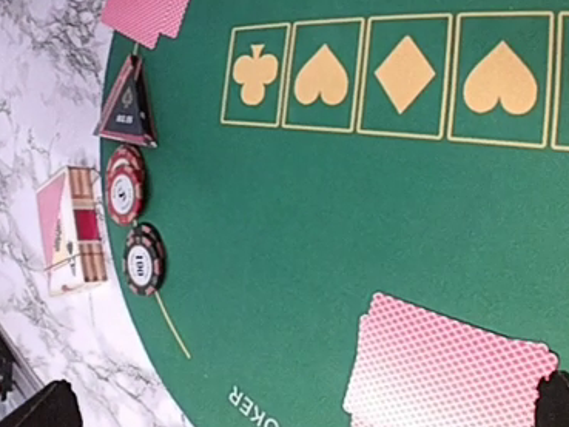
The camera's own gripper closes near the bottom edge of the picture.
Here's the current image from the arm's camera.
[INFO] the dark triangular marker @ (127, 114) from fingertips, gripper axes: Left: 121 mm, down: 44 mm, forward: 263 mm
